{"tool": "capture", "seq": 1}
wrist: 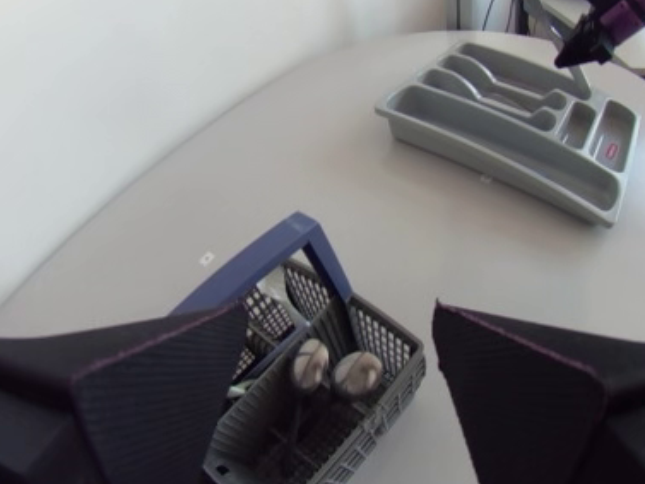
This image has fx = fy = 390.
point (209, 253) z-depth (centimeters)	48.7
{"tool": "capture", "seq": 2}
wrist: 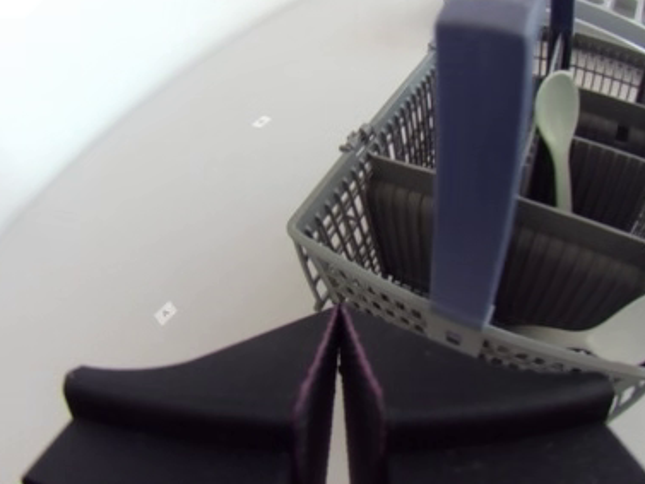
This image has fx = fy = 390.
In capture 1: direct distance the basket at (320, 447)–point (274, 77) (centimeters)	71.5
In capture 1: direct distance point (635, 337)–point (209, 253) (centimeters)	51.2
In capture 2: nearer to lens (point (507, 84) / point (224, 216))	point (507, 84)
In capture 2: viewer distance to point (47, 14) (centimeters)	37.3
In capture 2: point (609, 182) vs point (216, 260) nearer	point (609, 182)
